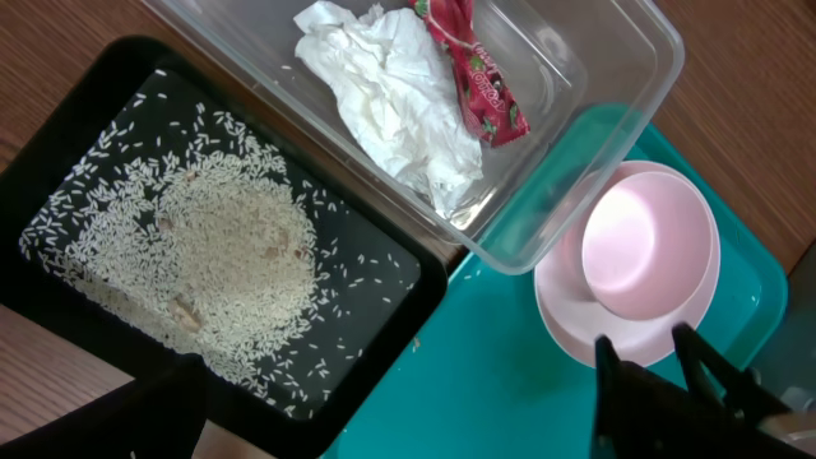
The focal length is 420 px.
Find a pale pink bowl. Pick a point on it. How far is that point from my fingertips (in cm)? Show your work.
Where the fingertips would meet: pixel (405, 377), depth ≈ 9.5 cm
Pale pink bowl: pixel (647, 233), depth ≈ 37.8 cm
Forward = object depth - fingertip depth = 37.8 - 9.5 = 28.3 cm
Right of the fingertips ≈ 21.9 cm
Down from the fingertips ≈ -3.1 cm
Total distance = sqrt(forward^2 + right^2 + down^2) = sqrt(28.3^2 + 21.9^2 + (-3.1)^2) = 35.9 cm
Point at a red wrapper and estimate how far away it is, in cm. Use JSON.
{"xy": [497, 125], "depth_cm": 28.9}
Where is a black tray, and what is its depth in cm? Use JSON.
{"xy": [35, 293], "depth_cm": 28.5}
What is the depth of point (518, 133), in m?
0.277
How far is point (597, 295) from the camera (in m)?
0.366
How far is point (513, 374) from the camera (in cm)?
37.2
